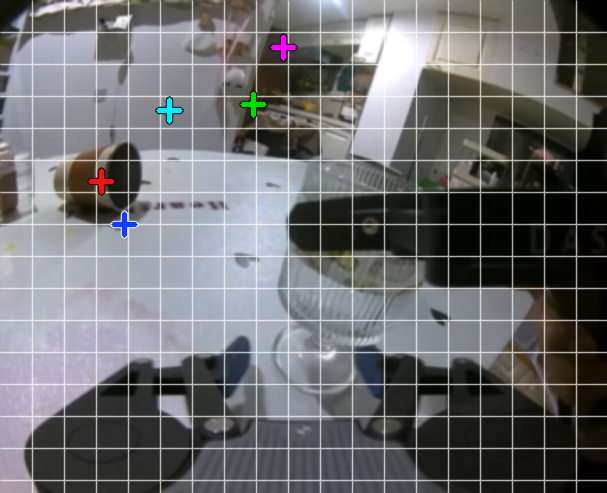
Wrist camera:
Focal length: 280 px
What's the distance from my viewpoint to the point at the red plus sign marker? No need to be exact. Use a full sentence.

The camera sees the point at the red plus sign marker at a depth of 224 mm.

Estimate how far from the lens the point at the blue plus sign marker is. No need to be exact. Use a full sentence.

The camera depth at the point at the blue plus sign marker is 254 mm.

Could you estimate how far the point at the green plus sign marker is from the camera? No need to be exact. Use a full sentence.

Looking through the camera, the point at the green plus sign marker is about 2937 mm away.

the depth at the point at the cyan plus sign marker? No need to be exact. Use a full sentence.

The camera sees the point at the cyan plus sign marker at a depth of 938 mm.

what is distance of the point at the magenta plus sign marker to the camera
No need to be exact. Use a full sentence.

The image puts the point at the magenta plus sign marker at a depth of 2568 mm.

